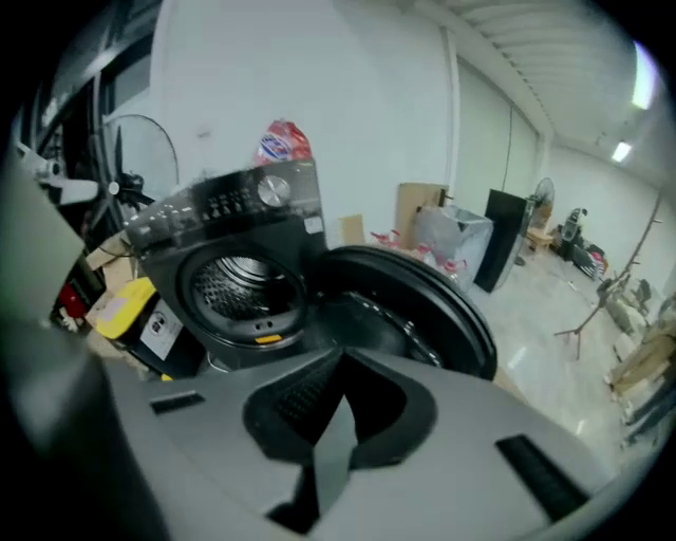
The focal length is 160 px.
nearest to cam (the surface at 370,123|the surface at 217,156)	surface at 217,156
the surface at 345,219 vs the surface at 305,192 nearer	surface at 305,192
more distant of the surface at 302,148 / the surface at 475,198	surface at 475,198
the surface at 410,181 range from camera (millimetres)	1206
